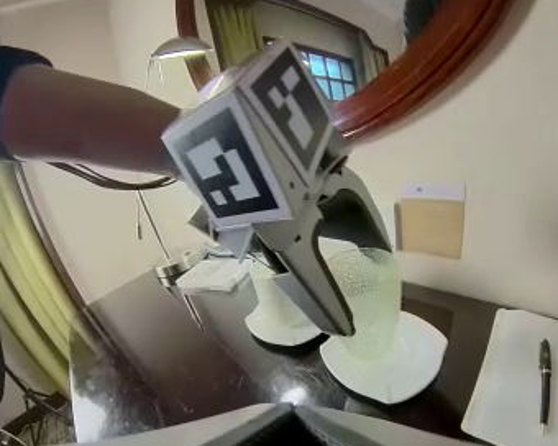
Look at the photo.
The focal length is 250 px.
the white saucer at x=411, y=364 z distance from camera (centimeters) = 22.6
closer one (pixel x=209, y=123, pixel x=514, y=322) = pixel x=209, y=123
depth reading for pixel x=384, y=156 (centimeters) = 38.3
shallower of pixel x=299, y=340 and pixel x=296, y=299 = pixel x=296, y=299
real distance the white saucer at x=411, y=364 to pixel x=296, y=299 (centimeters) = 18.2
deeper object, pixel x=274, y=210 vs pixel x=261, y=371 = pixel x=261, y=371
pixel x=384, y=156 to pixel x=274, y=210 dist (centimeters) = 32.7
